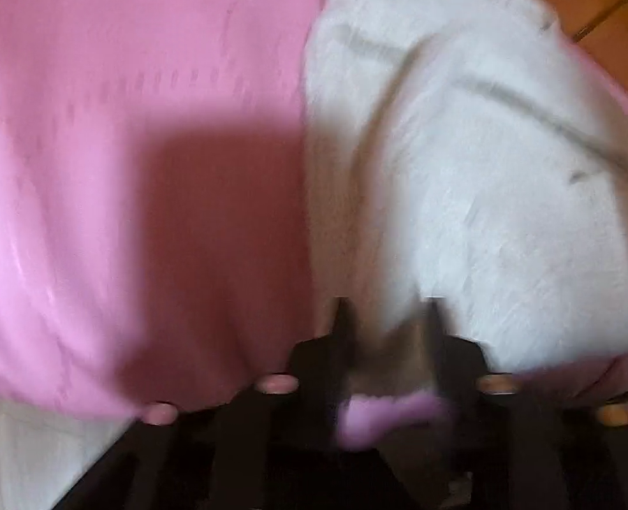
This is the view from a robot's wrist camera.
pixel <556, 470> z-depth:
0.050 m
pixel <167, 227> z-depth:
0.133 m
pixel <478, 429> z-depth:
0.067 m
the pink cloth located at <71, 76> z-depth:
0.131 m
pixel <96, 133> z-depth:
0.131 m
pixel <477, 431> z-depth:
0.066 m
